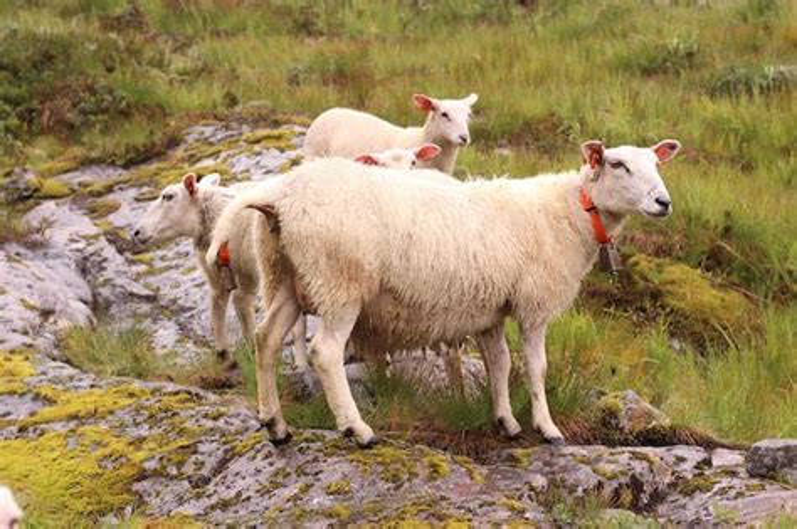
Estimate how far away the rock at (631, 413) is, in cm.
563.7
